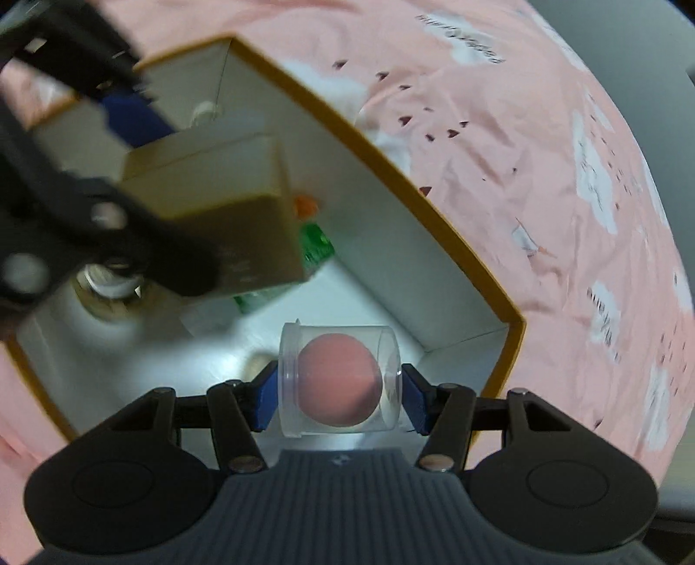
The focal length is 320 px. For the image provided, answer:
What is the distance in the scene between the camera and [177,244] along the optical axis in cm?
7.8

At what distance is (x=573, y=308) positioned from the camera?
0.377 m

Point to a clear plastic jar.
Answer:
(339, 378)

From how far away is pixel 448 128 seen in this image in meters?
0.317

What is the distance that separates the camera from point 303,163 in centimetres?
22.1

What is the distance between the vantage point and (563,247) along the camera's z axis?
374 millimetres

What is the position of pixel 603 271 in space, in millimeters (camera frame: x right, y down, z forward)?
(442, -33, 422)

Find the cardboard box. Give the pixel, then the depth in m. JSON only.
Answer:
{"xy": [391, 174], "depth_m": 0.186}

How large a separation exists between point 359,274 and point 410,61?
31.4cm

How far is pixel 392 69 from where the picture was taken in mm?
295

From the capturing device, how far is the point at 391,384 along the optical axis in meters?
0.122

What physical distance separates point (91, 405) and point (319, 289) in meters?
0.204

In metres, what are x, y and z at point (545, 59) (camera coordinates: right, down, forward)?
(0.361, -0.411, 0.383)

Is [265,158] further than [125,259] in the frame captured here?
Yes

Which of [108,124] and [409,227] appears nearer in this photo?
[108,124]

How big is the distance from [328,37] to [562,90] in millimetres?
412

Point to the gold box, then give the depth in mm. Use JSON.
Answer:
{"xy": [217, 209], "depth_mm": 84}

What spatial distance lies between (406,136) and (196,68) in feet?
0.664

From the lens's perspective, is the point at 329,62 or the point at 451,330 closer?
the point at 451,330

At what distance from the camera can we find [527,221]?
0.351 m
